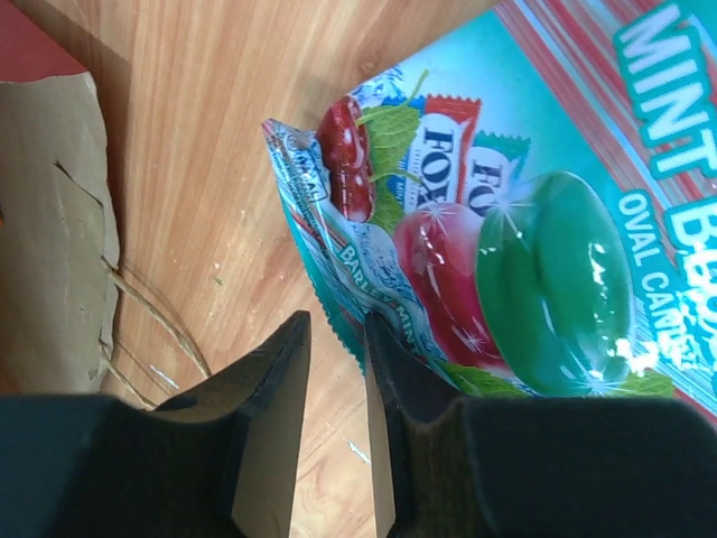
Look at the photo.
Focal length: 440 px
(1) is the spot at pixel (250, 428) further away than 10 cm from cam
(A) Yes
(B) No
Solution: (B)
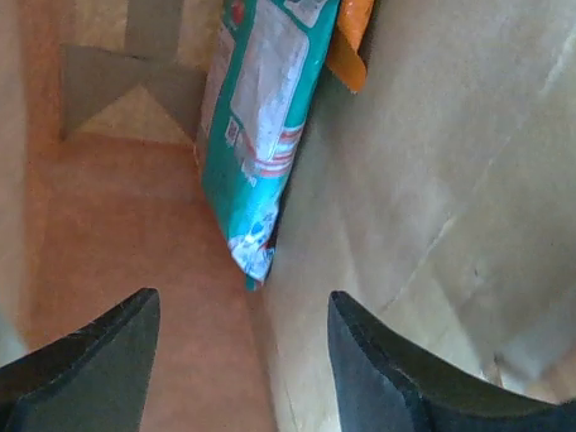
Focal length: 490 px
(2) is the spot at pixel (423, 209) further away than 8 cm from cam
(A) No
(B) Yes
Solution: (B)
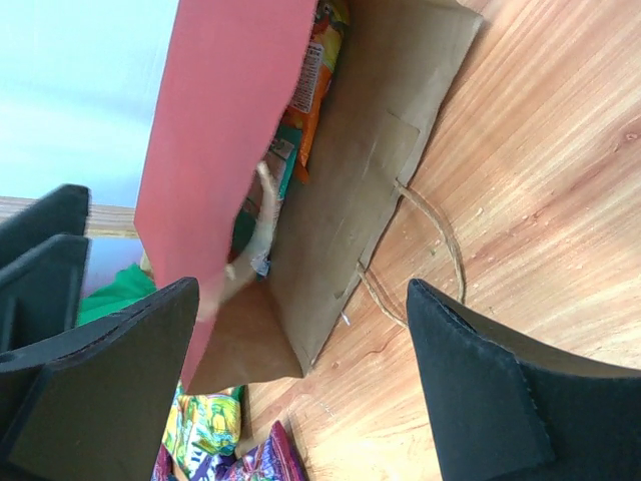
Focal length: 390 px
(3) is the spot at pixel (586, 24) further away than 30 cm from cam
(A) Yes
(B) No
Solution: (B)
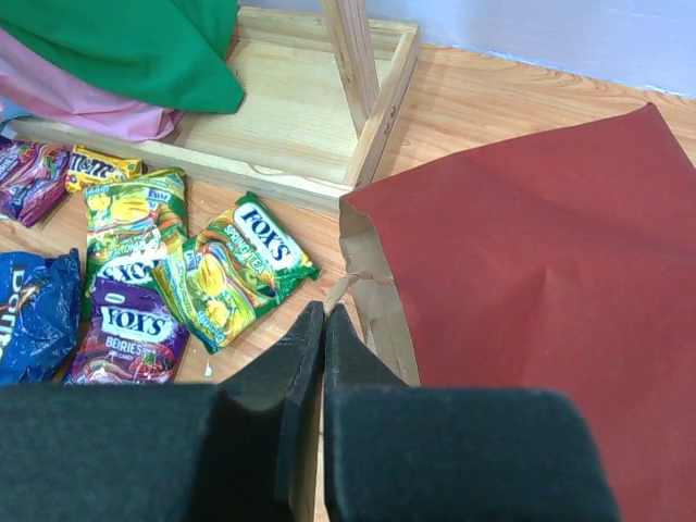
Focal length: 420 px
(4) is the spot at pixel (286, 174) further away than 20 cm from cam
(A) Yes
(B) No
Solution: (A)
